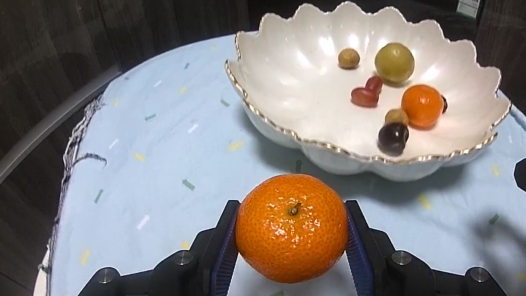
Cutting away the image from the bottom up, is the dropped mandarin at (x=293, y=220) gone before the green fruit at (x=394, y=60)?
Yes
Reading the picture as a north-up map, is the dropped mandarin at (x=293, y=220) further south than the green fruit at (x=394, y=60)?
Yes
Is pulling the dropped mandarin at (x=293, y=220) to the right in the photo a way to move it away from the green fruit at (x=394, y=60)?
No
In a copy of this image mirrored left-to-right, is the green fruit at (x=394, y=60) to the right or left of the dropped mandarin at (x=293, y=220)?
Left
